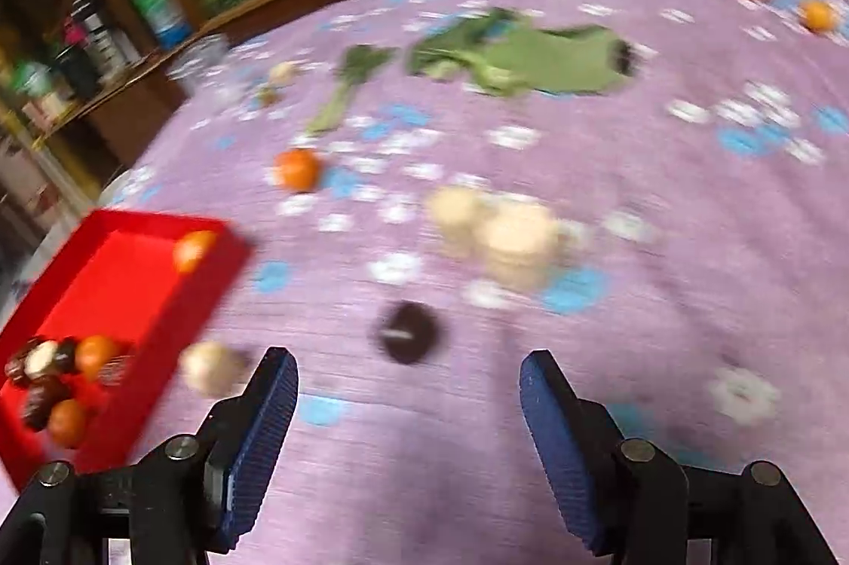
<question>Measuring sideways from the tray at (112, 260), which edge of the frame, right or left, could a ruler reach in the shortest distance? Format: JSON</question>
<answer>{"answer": "left"}</answer>
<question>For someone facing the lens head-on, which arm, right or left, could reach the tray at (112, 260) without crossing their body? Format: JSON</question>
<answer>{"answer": "right"}</answer>
